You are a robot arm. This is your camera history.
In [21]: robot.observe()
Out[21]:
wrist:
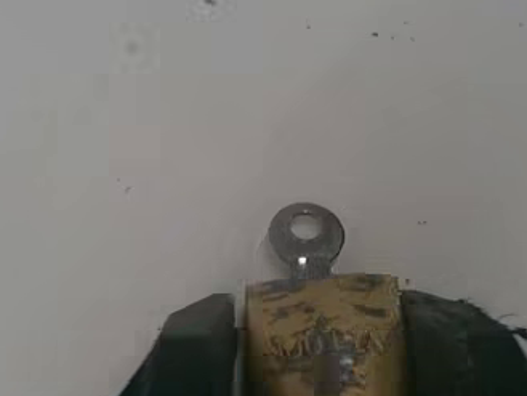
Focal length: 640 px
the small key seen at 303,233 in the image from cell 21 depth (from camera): 10.8 cm
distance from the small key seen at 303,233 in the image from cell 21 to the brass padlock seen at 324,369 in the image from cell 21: 2.9 cm
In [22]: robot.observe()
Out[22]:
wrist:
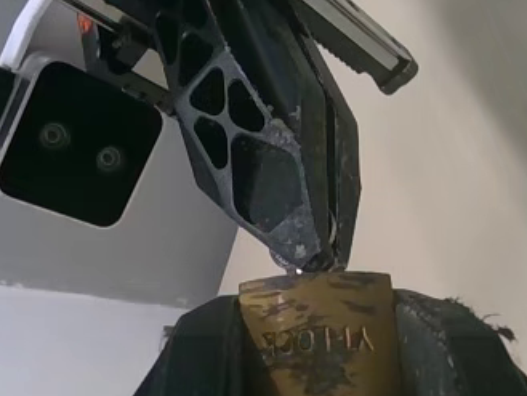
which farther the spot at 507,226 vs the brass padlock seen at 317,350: the spot at 507,226
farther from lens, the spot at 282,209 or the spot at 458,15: the spot at 458,15
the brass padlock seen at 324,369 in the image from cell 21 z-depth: 8.4 cm
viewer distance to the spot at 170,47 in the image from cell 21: 13.7 cm
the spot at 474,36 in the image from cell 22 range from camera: 28.9 cm
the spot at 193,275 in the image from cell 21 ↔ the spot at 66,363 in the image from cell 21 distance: 2.5 cm
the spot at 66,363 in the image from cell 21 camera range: 10.0 cm
